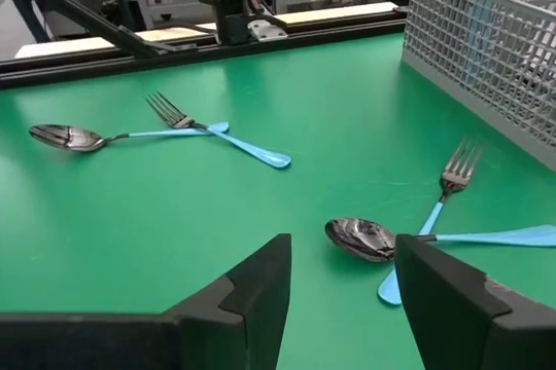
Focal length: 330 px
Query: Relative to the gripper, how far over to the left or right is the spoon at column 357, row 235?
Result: My estimate is 2.4 cm to the right.
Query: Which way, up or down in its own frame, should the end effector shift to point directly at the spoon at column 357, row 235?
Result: To aim directly at the spoon at column 357, row 235, the end effector must shift, in its own frame, down.
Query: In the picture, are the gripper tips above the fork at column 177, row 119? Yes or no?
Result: No.
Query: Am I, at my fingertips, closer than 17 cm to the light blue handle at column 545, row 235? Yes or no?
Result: no
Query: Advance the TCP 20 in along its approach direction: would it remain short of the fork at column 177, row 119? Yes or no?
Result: no
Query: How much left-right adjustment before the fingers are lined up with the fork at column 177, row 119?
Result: 17.4 cm to the left.
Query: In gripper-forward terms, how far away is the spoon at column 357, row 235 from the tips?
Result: 12.8 cm more.
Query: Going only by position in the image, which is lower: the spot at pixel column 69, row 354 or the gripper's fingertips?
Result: The spot at pixel column 69, row 354 is lower in the image.
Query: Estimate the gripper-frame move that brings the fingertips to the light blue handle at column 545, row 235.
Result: Move 18.5 cm to the right, 8.0 cm down and 15.0 cm forward.
